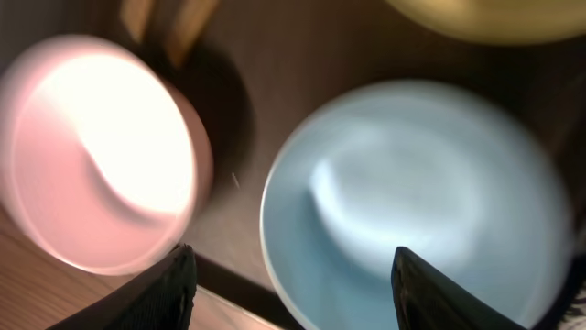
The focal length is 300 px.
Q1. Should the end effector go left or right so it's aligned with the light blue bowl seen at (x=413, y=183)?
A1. Right, that's it.

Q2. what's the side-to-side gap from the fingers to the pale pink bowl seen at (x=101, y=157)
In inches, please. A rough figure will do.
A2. My estimate is 5 in left.

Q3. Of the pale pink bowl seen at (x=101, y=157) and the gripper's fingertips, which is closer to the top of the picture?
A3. The pale pink bowl seen at (x=101, y=157) is closer to the top edge than the gripper's fingertips.

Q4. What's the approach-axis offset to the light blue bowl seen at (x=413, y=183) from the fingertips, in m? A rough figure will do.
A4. Estimated 0.08 m.

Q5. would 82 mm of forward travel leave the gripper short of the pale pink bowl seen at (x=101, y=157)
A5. yes

